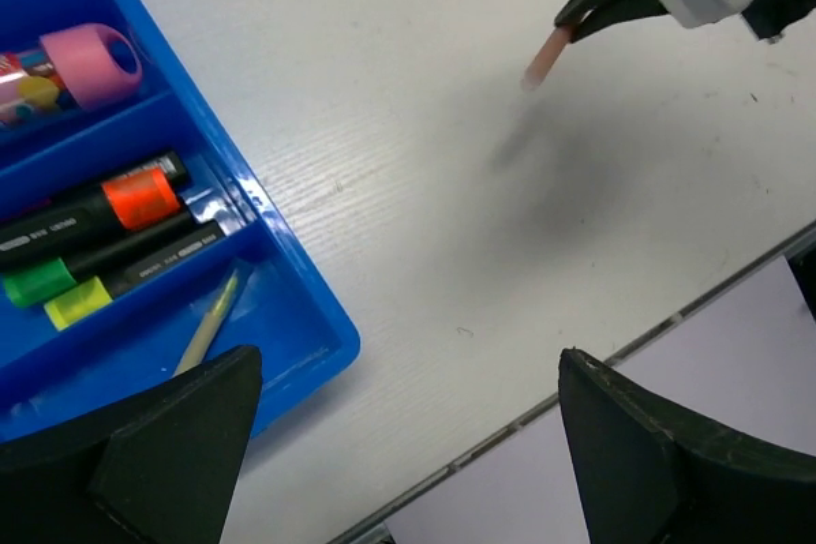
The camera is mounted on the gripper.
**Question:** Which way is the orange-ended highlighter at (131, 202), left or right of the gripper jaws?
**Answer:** From what I can see, left.

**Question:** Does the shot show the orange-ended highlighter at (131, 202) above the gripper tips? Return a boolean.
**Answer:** True.

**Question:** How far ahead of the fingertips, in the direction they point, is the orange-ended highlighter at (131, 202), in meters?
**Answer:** Approx. 0.148 m.

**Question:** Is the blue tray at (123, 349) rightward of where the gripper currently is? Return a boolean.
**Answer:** False

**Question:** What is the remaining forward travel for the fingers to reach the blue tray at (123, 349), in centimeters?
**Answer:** Roughly 9.5 cm.

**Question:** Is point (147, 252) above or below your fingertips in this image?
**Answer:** In the image, point (147, 252) is above the fingertips.

